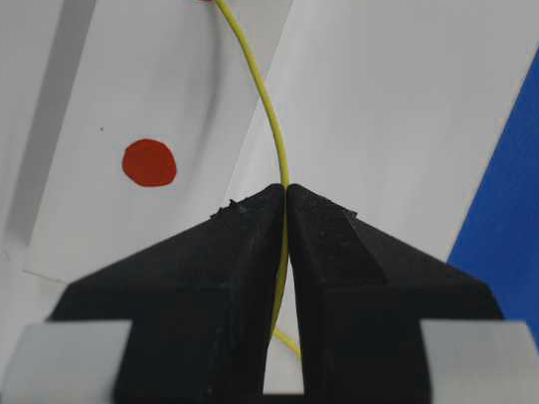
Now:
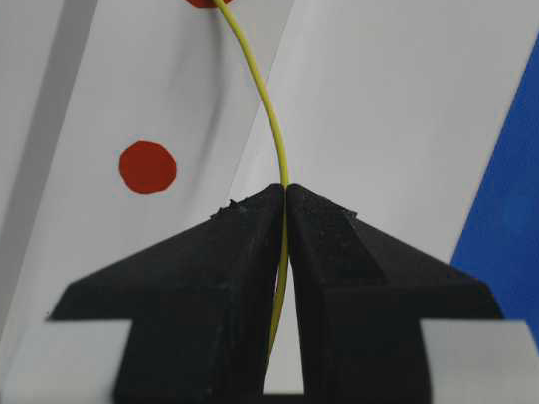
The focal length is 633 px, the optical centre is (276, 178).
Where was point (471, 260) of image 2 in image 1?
[532, 102]
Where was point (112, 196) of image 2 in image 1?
[171, 1]
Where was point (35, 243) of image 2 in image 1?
[90, 51]
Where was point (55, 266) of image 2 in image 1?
[110, 76]
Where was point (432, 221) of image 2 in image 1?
[494, 58]
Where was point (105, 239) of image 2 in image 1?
[163, 48]
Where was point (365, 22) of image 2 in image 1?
out of view
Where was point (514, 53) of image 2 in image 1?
out of view
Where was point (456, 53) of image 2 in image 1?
out of view
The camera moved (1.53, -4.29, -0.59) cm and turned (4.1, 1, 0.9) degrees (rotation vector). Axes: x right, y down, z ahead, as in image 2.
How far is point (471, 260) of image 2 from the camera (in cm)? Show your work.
Same point in image 1: (532, 102)
Lens distortion: small
With the camera's turn undone = (532, 102) rotated by (-4.1, -1, -0.9) degrees = (517, 144)
Disparity in y = 144 - 260 = -116 px
Pixels from centre = 144 - 178 = -34 px
Depth = (focal length × move down - pixels from centre × move ahead) / disparity = (633 × (-4.29) - (-34) × (-0.59)) / (-116) = (-2715.57 - 20.06) / (-116) = -2735.63 / (-116) = 23.6 cm
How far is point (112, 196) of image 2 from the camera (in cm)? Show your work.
Same point in image 1: (171, 1)
Lens distortion: small
With the camera's turn undone = (171, 1) rotated by (-4.1, -1, -0.9) degrees = (159, 50)
Disparity in y = 50 - 196 = -146 px
Pixels from centre = 50 - 178 = -128 px
Depth = (focal length × move down - pixels from centre × move ahead) / disparity = (633 × (-4.29) - (-128) × (-0.59)) / (-146) = (-2715.57 - 75.52) / (-146) = -2791.09 / (-146) = 19.1 cm
